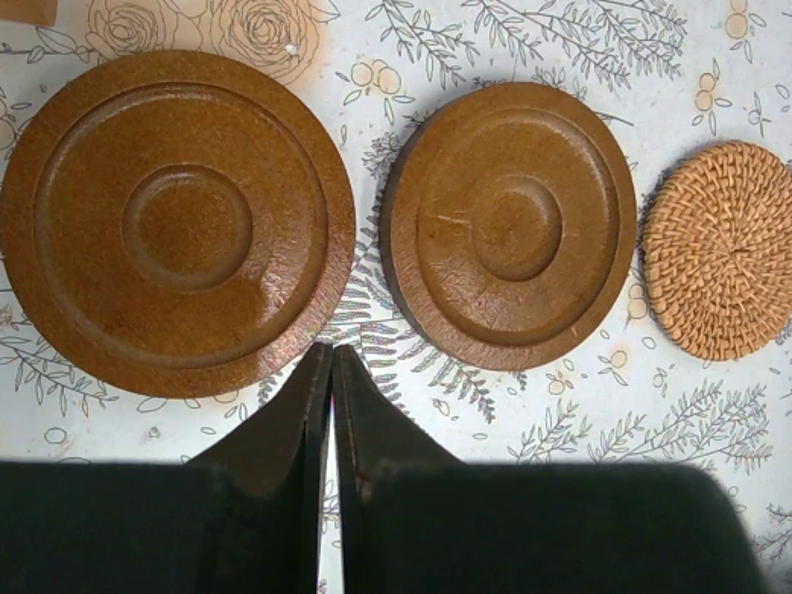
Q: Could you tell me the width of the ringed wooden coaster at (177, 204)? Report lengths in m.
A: About 0.107 meters
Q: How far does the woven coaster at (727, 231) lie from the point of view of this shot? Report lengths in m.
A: About 0.263 meters
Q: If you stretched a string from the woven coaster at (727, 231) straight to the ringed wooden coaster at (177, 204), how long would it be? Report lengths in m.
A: About 0.238 meters
